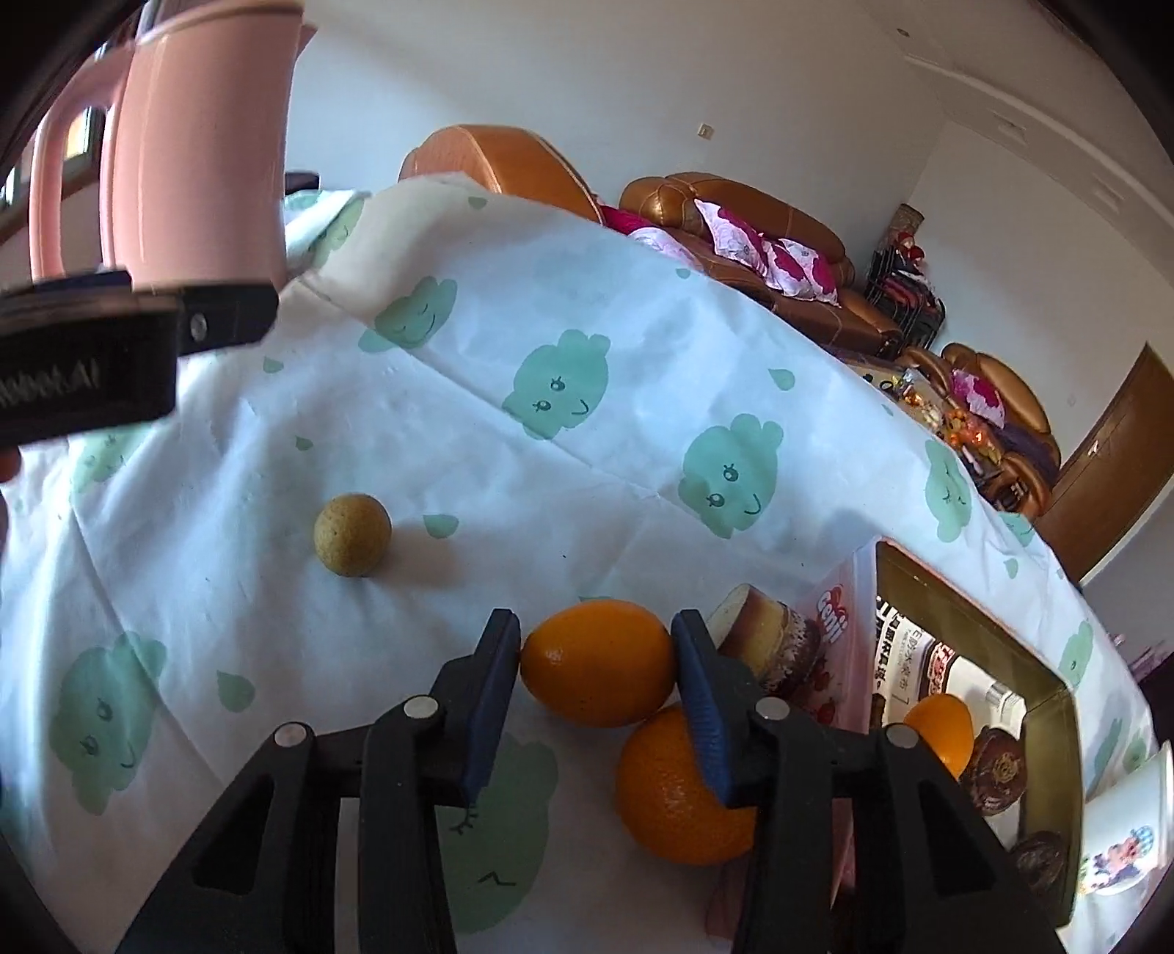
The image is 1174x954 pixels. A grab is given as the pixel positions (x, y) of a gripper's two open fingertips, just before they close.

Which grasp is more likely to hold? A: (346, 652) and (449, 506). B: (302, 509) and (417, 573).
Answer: B

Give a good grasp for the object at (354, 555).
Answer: [[286, 559], [423, 528]]

